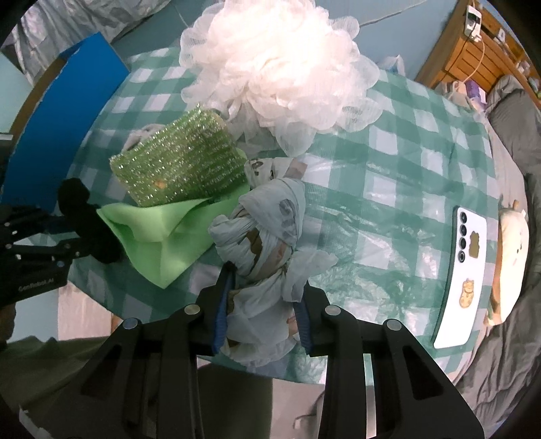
> In this picture, how far from the camera is point (269, 267)?
about 10.7 cm
> Depth to point (135, 242), please.
about 16.6 cm
> Please estimate how far point (135, 242) lies from point (316, 245).
about 16.1 cm
> Is the camera more than 6.5 cm away from point (215, 146)? True or false?
true
> What's the camera's distance to point (222, 281)?
about 9.8 cm
> What's the z-distance of point (316, 245) from the camera?
about 16.6 cm
> Please tell me the depth of point (276, 52) as seen from the camera.
about 10.2 cm
> the depth at point (292, 178)?
about 12.7 cm
